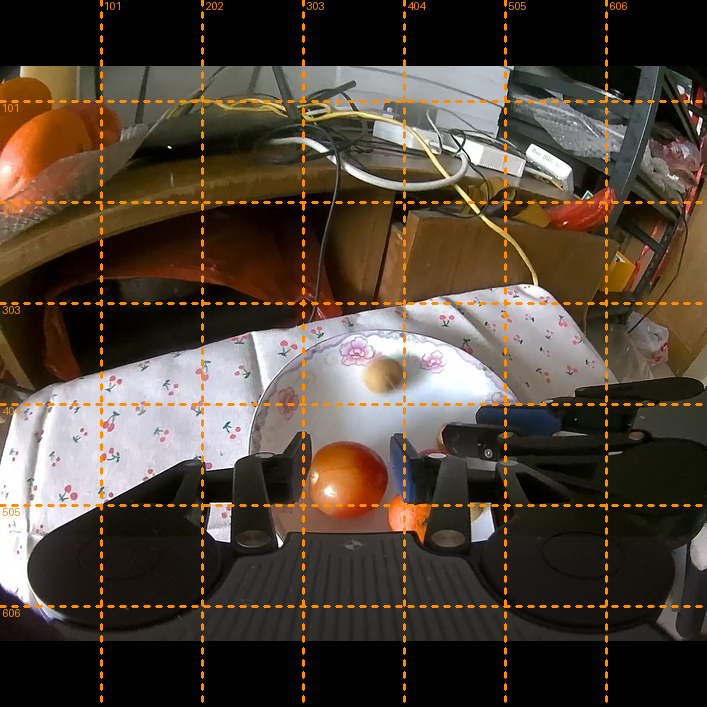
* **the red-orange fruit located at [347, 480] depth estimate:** 0.161m
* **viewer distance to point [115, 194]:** 0.182m
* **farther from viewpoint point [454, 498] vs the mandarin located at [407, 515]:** the mandarin located at [407, 515]
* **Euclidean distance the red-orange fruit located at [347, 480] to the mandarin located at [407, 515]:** 0.038m
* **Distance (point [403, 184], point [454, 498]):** 0.258m
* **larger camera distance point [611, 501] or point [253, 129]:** point [253, 129]
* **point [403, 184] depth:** 0.251m
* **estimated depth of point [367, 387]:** 0.241m
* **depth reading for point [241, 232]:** 0.332m
